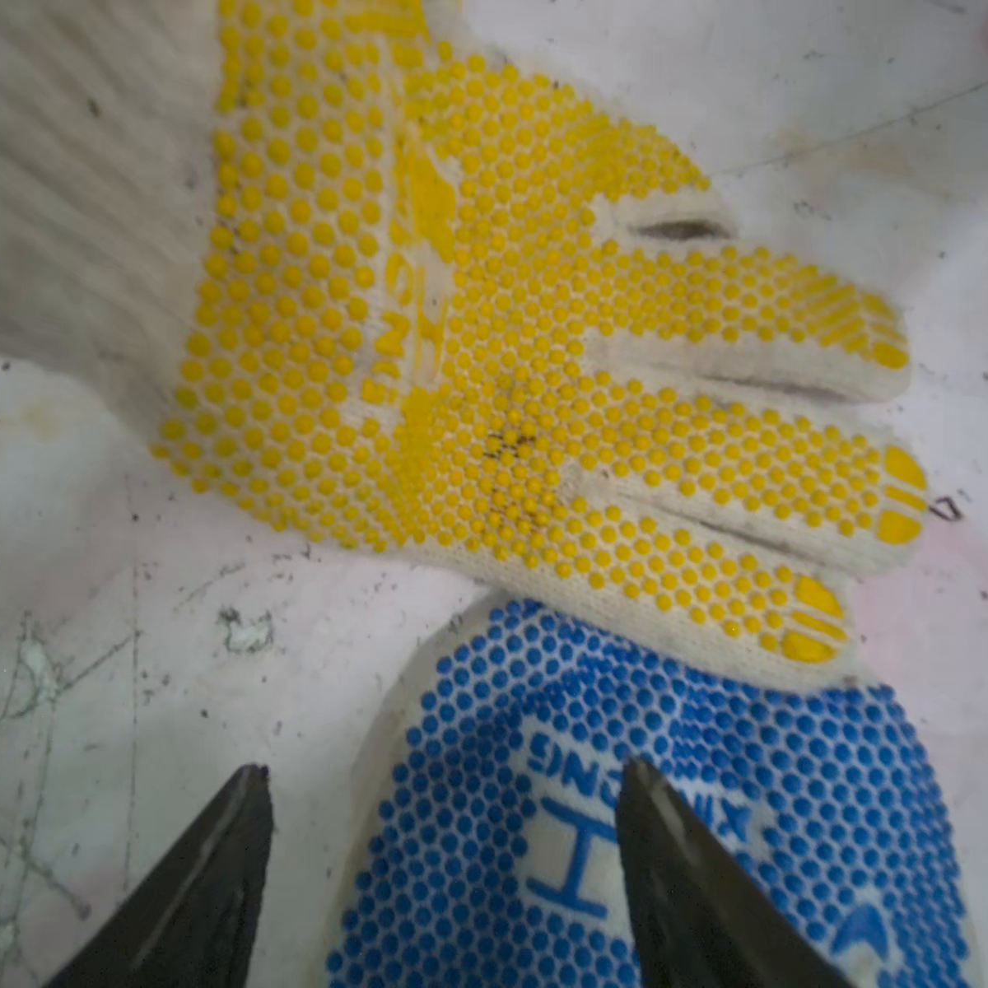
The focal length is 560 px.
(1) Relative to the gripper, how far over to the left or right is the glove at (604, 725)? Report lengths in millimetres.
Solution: Right by 33 mm
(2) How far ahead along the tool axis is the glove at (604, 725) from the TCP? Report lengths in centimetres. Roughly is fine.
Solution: 2 cm
